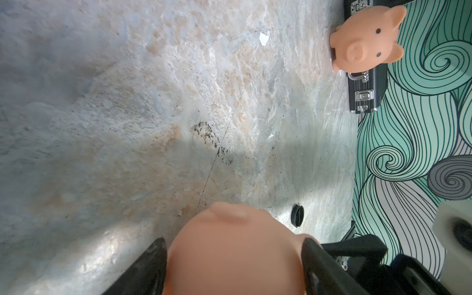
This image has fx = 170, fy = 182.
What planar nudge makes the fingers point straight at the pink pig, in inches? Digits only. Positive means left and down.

-9.4, -4.7

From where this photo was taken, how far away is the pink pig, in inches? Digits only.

11.9

